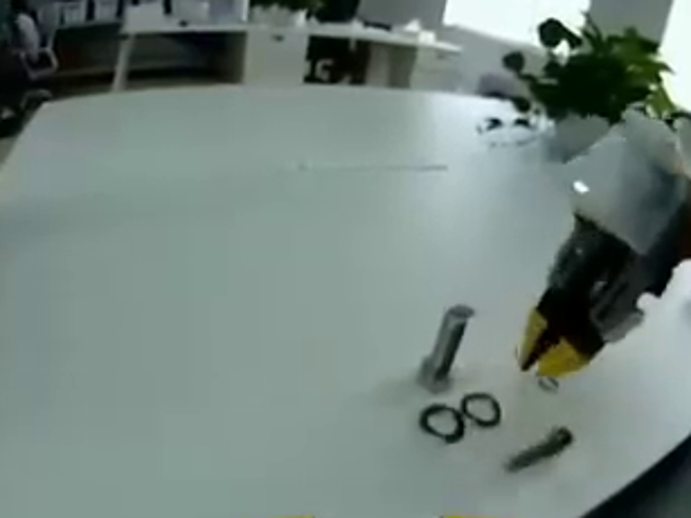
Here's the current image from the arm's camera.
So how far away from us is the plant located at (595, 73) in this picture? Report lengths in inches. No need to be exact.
Approximately 35in

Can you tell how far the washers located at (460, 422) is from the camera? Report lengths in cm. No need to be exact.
Approximately 33cm

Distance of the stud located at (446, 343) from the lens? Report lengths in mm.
Approximately 347mm

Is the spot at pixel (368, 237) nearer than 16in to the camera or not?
No

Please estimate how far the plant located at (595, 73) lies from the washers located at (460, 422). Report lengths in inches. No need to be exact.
Approximately 35in

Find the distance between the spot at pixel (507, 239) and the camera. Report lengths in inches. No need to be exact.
Approximately 24in

